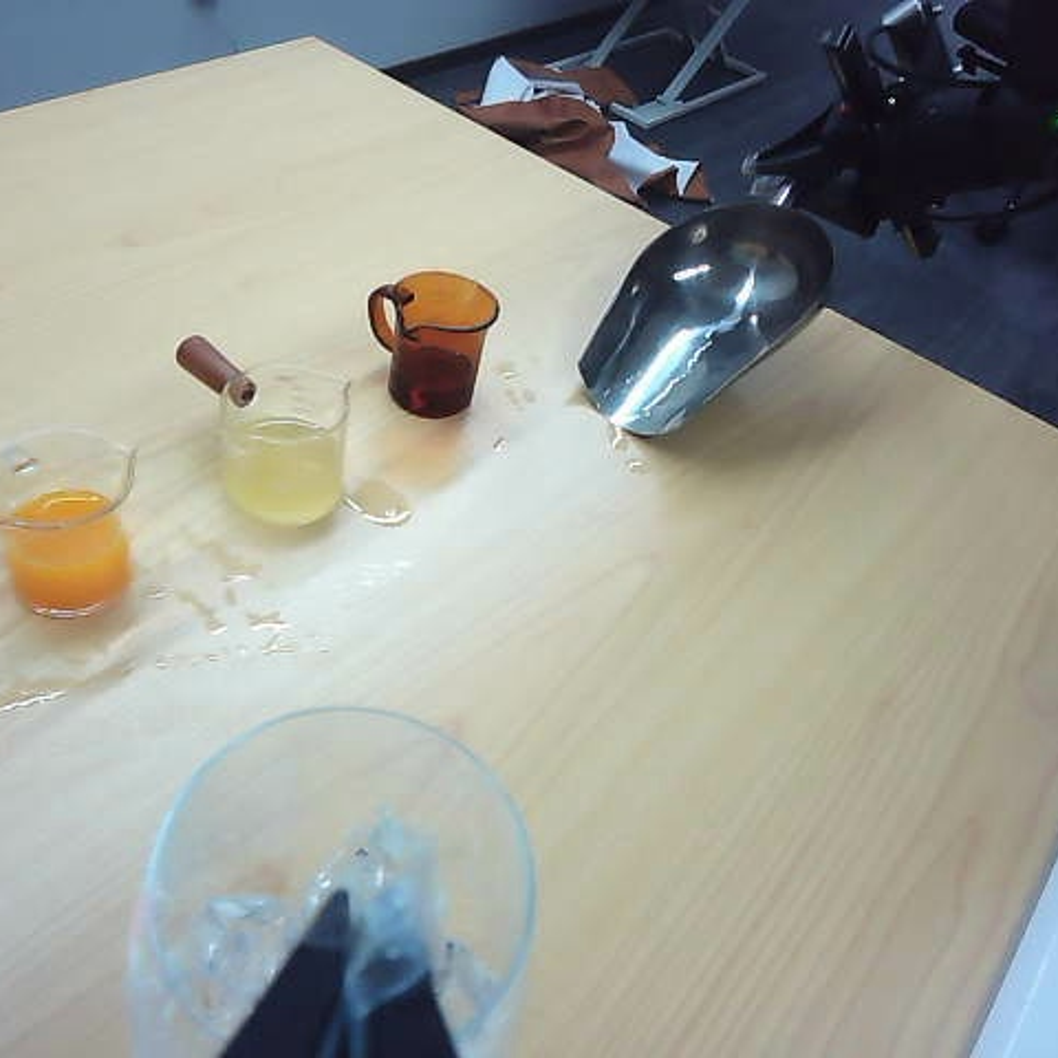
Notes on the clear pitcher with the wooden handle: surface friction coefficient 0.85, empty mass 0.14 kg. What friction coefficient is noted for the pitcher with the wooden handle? 0.85
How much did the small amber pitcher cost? The photo can't show its price.
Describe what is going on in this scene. A gripper's dark fingers are at a clear glass with ice in it, over a light wooden table. Further back are three small pitchers of liquid and a shiny metal implement, with some wet spots on the tabletop. Behind the table, brown and white material and dark equipment are on or above a dark floor.
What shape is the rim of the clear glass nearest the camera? Round, like a circle.
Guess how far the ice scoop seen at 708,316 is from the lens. 60 cm.
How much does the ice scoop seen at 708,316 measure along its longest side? 17 cm.
